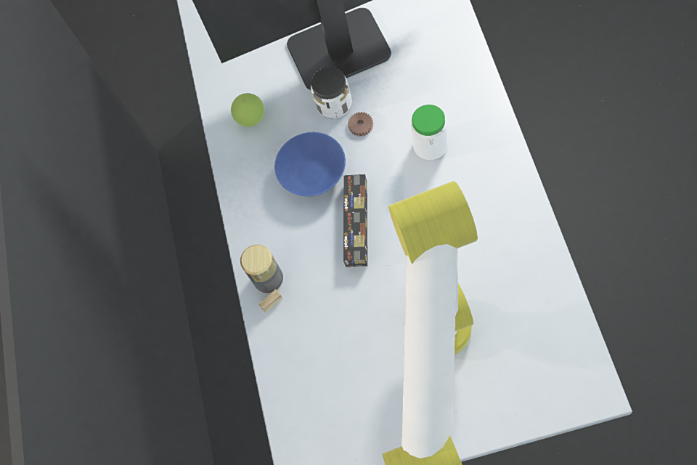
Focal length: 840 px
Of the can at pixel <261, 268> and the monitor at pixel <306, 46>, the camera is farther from the monitor.
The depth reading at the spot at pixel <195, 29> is 2.1 m.
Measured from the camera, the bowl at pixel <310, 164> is 1.9 m away.
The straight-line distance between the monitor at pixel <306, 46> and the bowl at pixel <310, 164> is 0.3 m.
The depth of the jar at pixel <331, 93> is 1.9 m.
